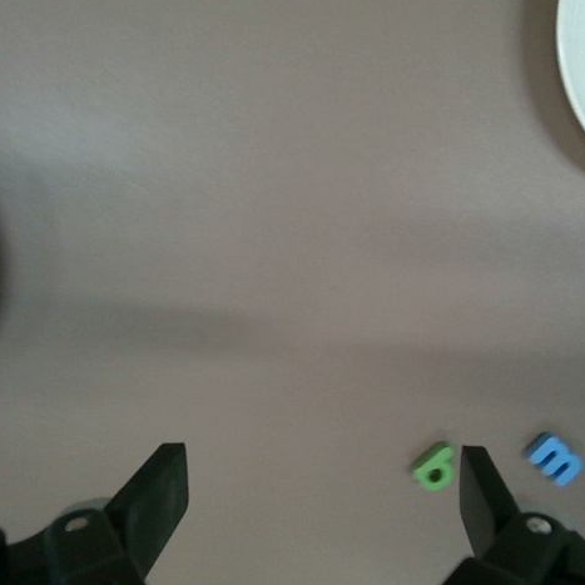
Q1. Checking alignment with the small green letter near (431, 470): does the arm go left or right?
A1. Right.

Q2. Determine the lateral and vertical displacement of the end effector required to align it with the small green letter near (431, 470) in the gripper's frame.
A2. Right by 6.5 centimeters, then down by 8.0 centimeters.

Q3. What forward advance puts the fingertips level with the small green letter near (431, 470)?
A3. Roughly 17.1 centimeters.

